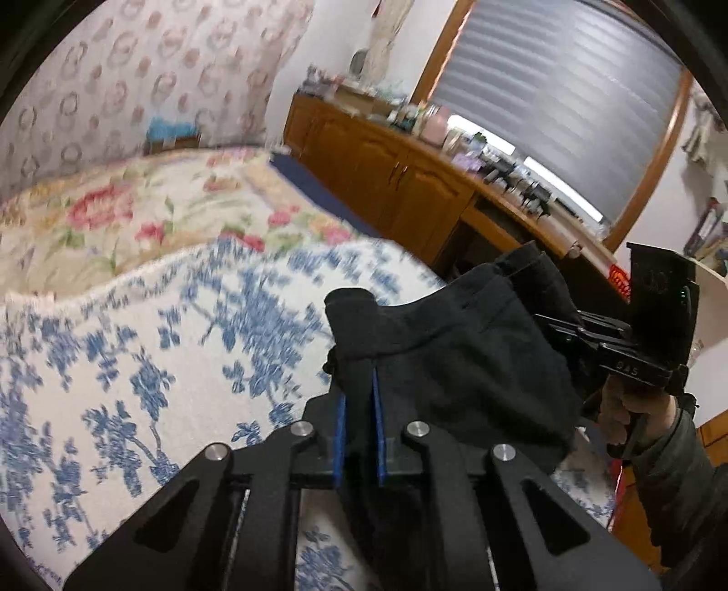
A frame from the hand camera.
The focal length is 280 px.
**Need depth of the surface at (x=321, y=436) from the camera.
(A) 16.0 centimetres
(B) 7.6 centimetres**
(B) 7.6 centimetres

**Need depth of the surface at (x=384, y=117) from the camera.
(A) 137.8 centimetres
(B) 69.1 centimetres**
(A) 137.8 centimetres

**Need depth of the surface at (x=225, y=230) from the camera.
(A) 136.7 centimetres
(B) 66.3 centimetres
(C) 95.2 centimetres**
(B) 66.3 centimetres

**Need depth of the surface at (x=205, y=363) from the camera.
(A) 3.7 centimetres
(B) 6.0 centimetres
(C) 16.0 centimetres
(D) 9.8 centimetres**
(C) 16.0 centimetres

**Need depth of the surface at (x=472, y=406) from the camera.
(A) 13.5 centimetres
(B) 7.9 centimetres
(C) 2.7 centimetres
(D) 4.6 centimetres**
(A) 13.5 centimetres

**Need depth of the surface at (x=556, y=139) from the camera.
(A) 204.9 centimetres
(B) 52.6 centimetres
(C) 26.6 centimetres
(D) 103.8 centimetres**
(D) 103.8 centimetres

